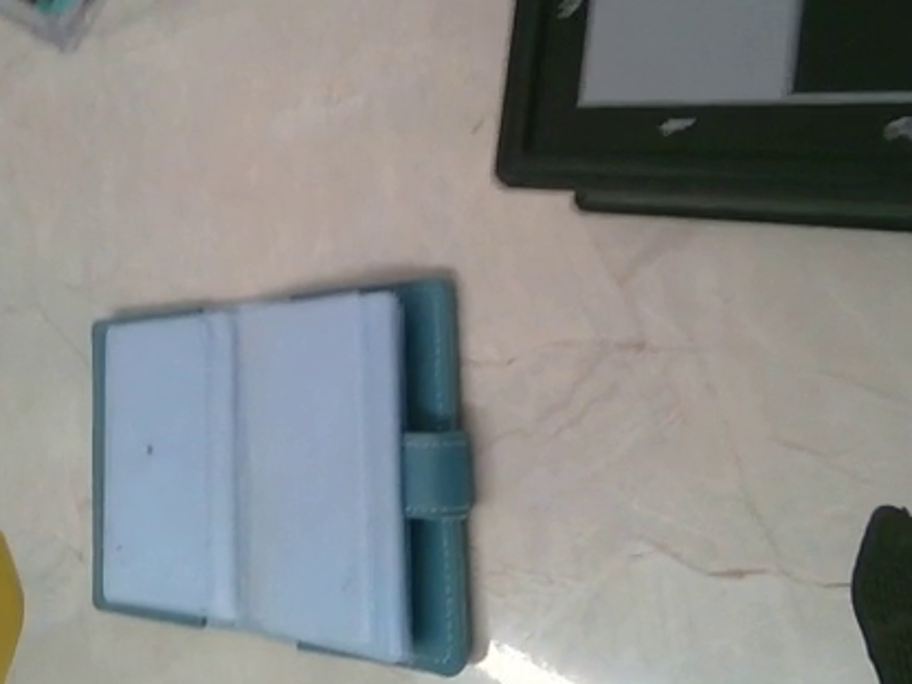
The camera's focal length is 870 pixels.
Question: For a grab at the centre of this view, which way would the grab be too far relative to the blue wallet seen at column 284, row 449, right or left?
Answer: right

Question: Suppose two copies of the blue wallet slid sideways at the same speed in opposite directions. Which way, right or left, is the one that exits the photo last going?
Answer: right

